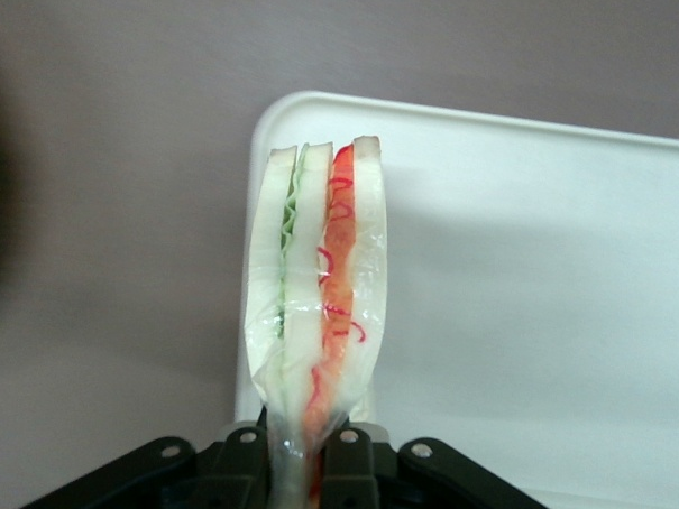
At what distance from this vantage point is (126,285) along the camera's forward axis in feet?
0.938

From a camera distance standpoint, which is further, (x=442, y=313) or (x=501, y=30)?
(x=442, y=313)

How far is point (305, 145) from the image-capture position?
195mm

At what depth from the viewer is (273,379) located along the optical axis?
0.456 feet

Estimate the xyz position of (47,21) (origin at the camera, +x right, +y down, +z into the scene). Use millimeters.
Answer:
(-164, -131, 249)

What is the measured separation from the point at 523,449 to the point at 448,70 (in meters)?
0.255

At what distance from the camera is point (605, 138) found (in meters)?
0.245

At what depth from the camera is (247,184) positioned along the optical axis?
0.265 m

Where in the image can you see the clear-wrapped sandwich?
(317, 304)

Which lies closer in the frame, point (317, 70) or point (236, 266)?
point (317, 70)

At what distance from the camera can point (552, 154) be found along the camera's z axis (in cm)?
24.9

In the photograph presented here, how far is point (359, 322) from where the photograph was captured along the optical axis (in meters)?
0.146

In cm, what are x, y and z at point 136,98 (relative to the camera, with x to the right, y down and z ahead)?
(-11.9, -9.1, 25.6)

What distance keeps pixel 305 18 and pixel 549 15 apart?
131 millimetres

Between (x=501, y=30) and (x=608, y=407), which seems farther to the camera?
(x=608, y=407)

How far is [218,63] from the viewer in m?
0.249

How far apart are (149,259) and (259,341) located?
0.166 meters

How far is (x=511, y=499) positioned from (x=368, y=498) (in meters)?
0.031
